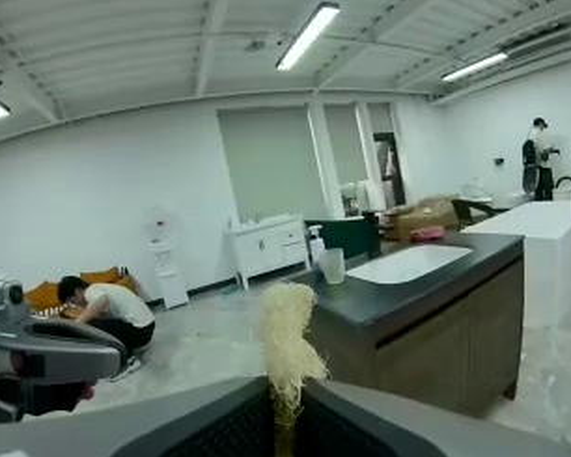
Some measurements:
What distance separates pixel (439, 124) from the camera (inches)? 216.1 inches
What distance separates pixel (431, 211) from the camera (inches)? 144.4 inches
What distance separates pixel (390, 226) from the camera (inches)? 173.1 inches
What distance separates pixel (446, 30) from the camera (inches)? 121.5 inches
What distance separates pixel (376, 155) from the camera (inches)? 195.7 inches
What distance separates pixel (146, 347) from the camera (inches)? 93.0 inches
